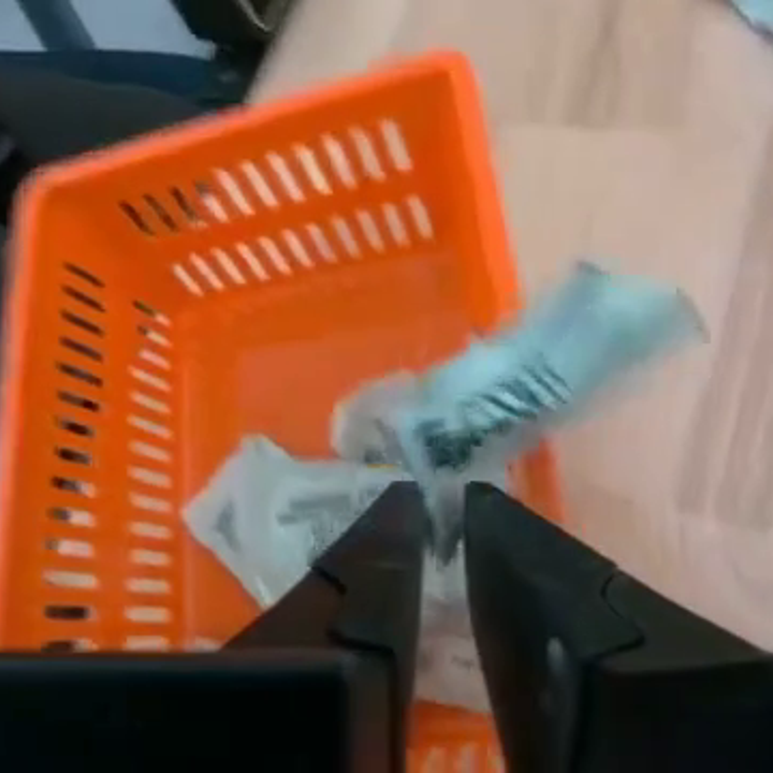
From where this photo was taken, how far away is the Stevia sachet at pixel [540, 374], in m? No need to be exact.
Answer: 0.10
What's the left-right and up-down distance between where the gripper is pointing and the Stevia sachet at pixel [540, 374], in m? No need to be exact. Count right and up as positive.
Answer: [+0.01, +0.02]
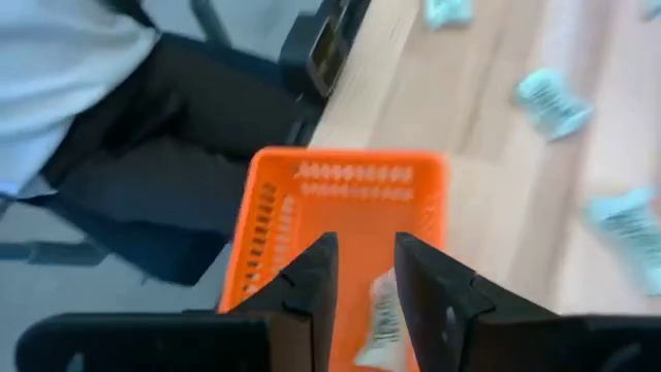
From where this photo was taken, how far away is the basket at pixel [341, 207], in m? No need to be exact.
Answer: 0.23
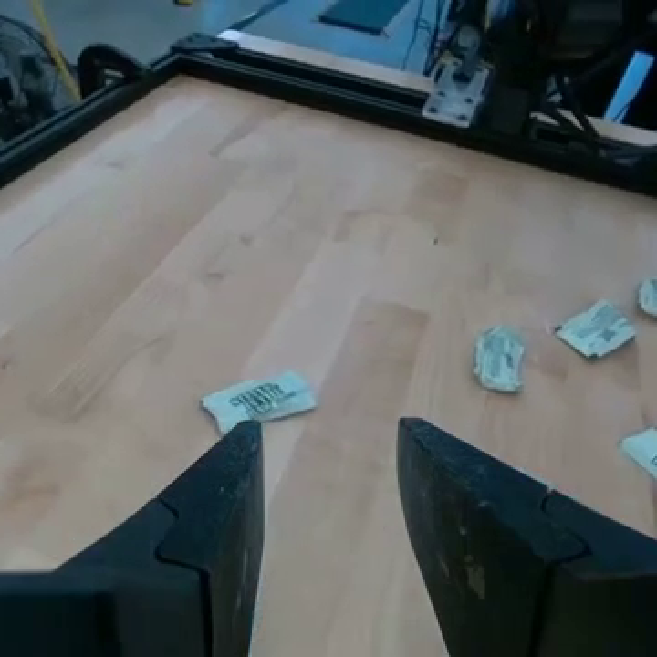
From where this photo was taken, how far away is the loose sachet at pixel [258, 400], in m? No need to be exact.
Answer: 0.34
